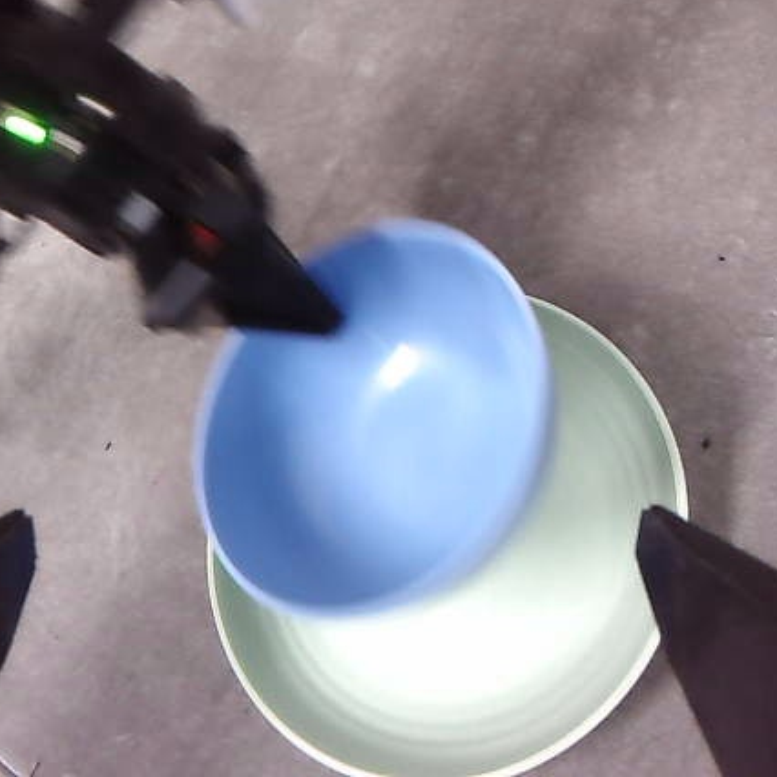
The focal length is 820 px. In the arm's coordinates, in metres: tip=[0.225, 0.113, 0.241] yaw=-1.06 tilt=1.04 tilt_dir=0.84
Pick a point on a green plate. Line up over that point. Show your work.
Green plate: pixel (486, 677)
Spot straight below the gripper: (634, 738)
Error right in the picture ≈ -0.049 m
Error up in the picture ≈ 0.023 m
Picture right, in the arm's axes = (cos(yaw), sin(yaw)) = (cos(-1.06), sin(-1.06)) = (0.489, -0.872)
Picture up, in the arm's axes = (-sin(yaw), cos(yaw)) = (0.872, 0.489)
Move = error right × picture right + error up × picture up = -0.049 × (0.489, -0.872) + 0.023 × (0.872, 0.489) = (-0.004, 0.054) m
Goal = tip + move = (0.225, 0.113) + (-0.004, 0.054) = (0.221, 0.167) m
Distance to move = √((-0.004)² + 0.054²) = 0.054 m
Already lined up (within 0.02 m)? 0.054 ≥ 0.02, so no
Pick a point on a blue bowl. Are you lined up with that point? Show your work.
Blue bowl: pixel (371, 456)
Spot straight below the gripper: (634, 738)
Error right in the picture ≈ -0.073 m
Error up in the picture ≈ 0.099 m
Picture right, in the arm's axes = (cos(yaw), sin(yaw)) = (cos(-1.06), sin(-1.06)) = (0.489, -0.872)
Picture up, in the arm's axes = (-sin(yaw), cos(yaw)) = (0.872, 0.489)
Move = error right × picture right + error up × picture up = -0.073 × (0.489, -0.872) + 0.099 × (0.872, 0.489) = (0.051, 0.112) m
Goal = tip + move = (0.225, 0.113) + (0.051, 0.112) = (0.276, 0.225) m
Distance to move = √(0.051² + 0.112²) = 0.123 m
Lined up (within 0.02 m)? 0.123 ≥ 0.02, so no
